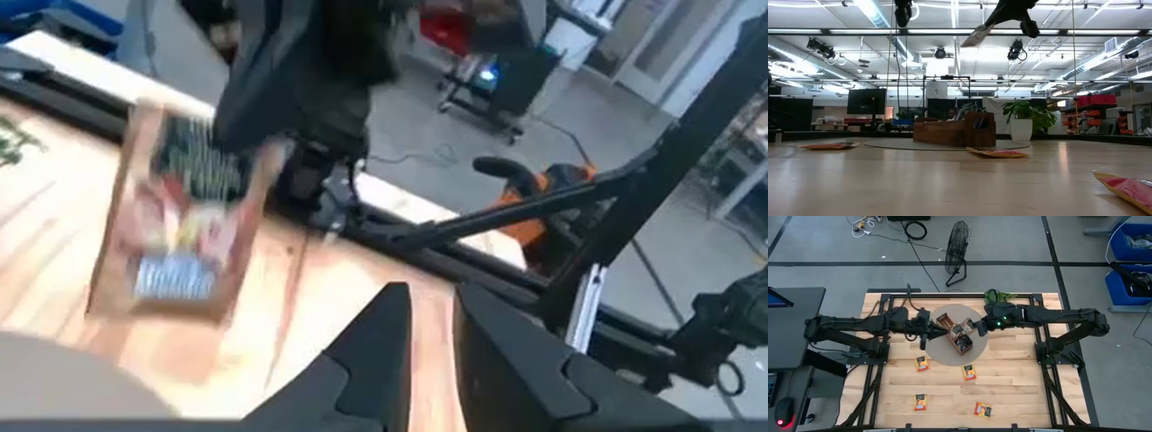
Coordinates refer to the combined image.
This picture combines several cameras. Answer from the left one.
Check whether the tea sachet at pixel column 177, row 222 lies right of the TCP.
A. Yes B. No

B

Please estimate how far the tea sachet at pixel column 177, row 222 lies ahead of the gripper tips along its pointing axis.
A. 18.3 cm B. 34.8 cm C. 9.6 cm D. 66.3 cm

C

